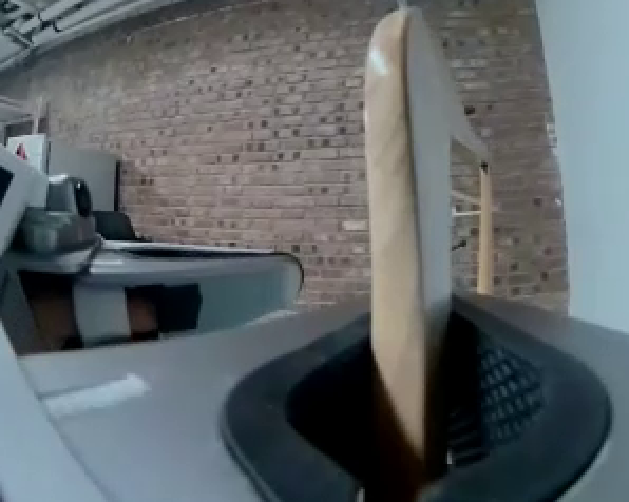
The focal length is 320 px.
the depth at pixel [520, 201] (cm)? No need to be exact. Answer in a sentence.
Measured from the camera, pixel [520, 201] is 121 cm away.
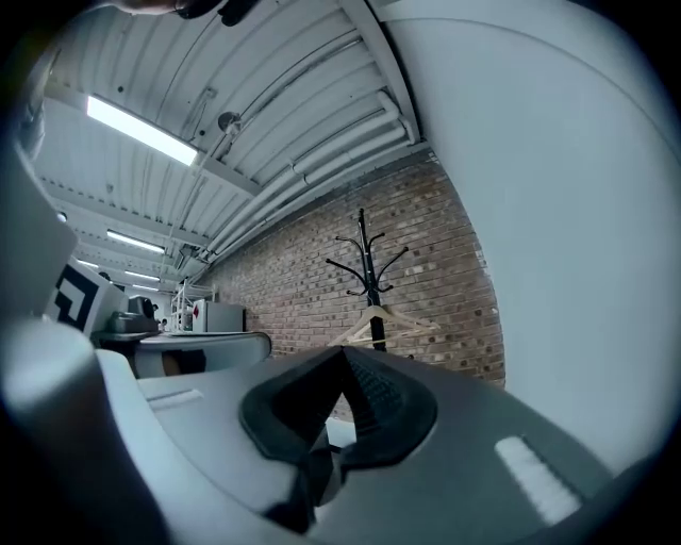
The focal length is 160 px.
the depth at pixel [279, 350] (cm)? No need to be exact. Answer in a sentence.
Measured from the camera, pixel [279, 350] is 152 cm away.
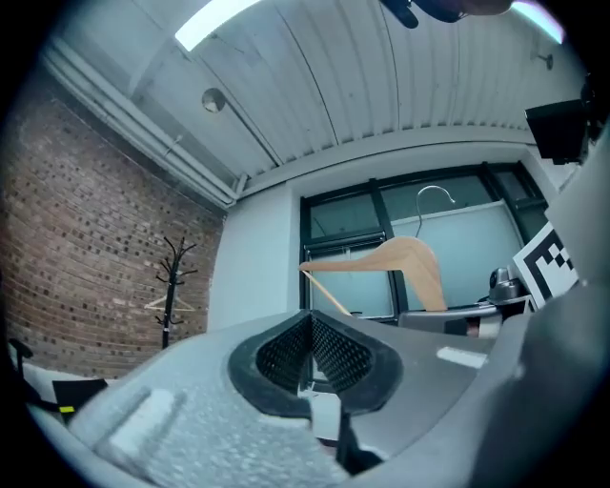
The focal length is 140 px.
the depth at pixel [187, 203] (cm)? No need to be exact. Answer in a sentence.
Measured from the camera, pixel [187, 203] is 140 cm away.
